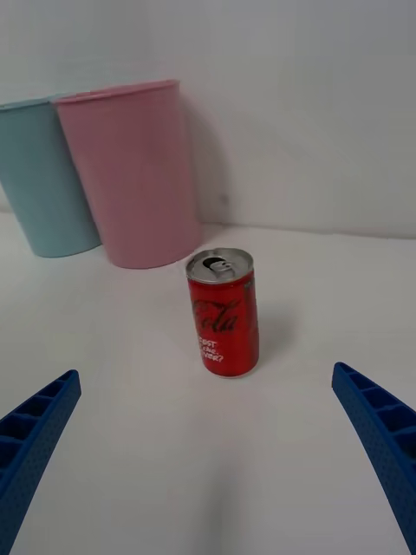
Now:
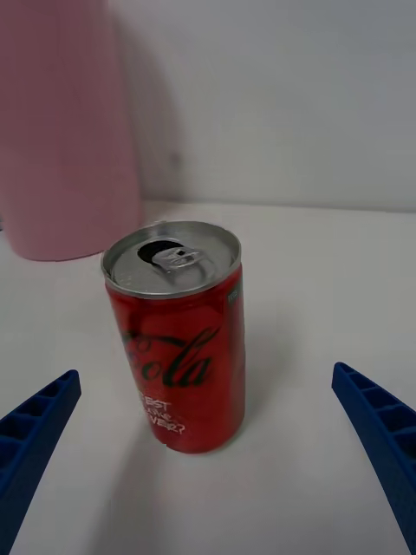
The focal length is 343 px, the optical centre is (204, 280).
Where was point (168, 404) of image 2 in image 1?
[214, 343]
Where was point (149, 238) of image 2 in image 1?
[208, 255]
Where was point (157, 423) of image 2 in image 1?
[207, 356]
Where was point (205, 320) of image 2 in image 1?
[233, 295]
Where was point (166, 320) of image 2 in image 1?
[215, 294]
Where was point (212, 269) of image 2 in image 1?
[238, 271]
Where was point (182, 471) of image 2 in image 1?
[220, 385]
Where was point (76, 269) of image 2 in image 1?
[154, 274]
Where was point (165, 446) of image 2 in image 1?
[210, 372]
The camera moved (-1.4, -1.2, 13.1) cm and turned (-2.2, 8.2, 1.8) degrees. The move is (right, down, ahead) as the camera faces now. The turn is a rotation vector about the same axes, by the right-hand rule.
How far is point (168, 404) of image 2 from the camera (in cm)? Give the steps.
Same point in image 1: (214, 343)
Lens distortion: small
With the camera's turn undone = (214, 343) rotated by (2.2, -8.2, -1.8) degrees = (167, 330)
Parallax in y = 330 - 404 = -74 px
Pixels from centre = 330 - 280 = 50 px
Depth = (focal length * move down - pixels from centre * move ahead) / parallax = (343 * (-1.2) - 50 * 13.1) / (-74) = (-411.6 - 655) / (-74) = -1066.6 / (-74) = 14.4 cm
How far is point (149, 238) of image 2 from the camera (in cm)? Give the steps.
Same point in image 1: (208, 255)
Lens distortion: small
With the camera's turn undone = (208, 255) rotated by (2.2, -8.2, -1.8) degrees = (158, 242)
Parallax in x = 158 - 149 = 9 px, too small to triangulate
Depth by eye ≈ 14.4 cm
